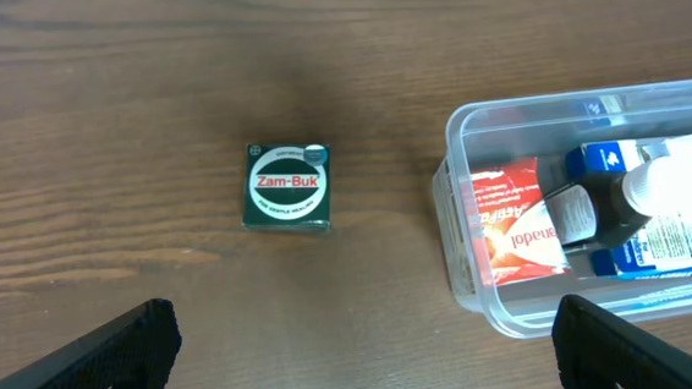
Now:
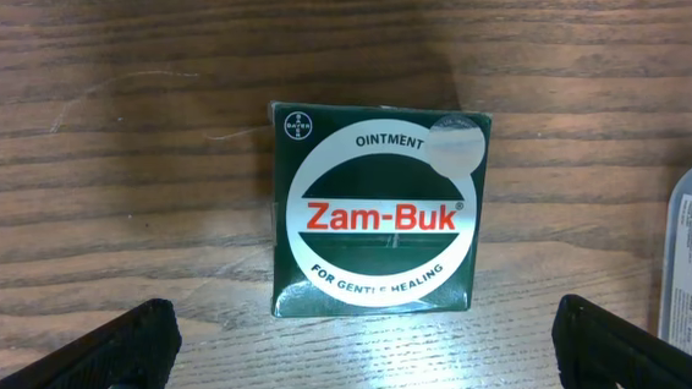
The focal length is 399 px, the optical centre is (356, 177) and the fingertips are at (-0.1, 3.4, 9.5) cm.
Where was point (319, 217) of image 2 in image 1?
[262, 181]
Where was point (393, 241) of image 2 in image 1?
[291, 191]
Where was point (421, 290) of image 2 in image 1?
[304, 212]
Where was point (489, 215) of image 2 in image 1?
[348, 198]
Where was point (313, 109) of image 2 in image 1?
[261, 144]
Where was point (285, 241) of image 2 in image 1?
[248, 191]
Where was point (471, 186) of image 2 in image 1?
[322, 169]
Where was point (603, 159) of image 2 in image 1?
[397, 172]
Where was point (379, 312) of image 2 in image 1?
[287, 222]
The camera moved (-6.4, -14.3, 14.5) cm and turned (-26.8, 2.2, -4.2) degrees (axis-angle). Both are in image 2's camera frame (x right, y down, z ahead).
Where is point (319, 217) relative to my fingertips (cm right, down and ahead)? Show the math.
In image 1: (262, 181)
Lens distortion: small
Without the rotation = (262, 181) rotated by (26.8, -2.2, 4.2) degrees = (241, -29)
Parallax in y = -29 - 217 = -246 px
Pixels from centre = -29 - 177 = -206 px
Depth = (focal length * move down - pixels from centre * move ahead) / parallax = (399 * (-14.3) - (-206) * 14.5) / (-246) = (-5705.7 - (-2987)) / (-246) = -2718.7 / (-246) = 11.1 cm
Right of the camera = (x - centre x) * depth / focal length = (319 - 356) * 11.1 / 399 = -1.0 cm
Down from the camera = (y - centre y) * depth / focal length = (217 - 177) * 11.1 / 399 = 1.1 cm
From the fingertips = (right, down, depth) - fingertips = (-1.0, 1.1, 11.1) - (-0.1, 3.4, 9.5) = (-0.9, -2.3, 1.6) cm
Would closing now pinch that exact spot? no
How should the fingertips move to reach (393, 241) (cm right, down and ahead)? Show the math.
In image 1: (291, 191)
Lens distortion: small
Without the rotation = (291, 191) rotated by (26.8, -2.2, 4.2) degrees = (274, -14)
Parallax in y = -14 - 241 = -255 px
Pixels from centre = -14 - 177 = -191 px
Depth = (focal length * move down - pixels from centre * move ahead) / parallax = (399 * (-14.3) - (-191) * 14.5) / (-255) = (-5705.7 - (-2769.5)) / (-255) = -2936.2 / (-255) = 11.5 cm
Right of the camera = (x - centre x) * depth / focal length = (393 - 356) * 11.5 / 399 = 1.1 cm
Down from the camera = (y - centre y) * depth / focal length = (241 - 177) * 11.5 / 399 = 1.8 cm
From the fingertips = (right, down, depth) - fingertips = (1.1, 1.8, 11.5) - (-0.1, 3.4, 9.5) = (1.2, -1.6, 2.0) cm
Would closing now pinch that exact spot? no
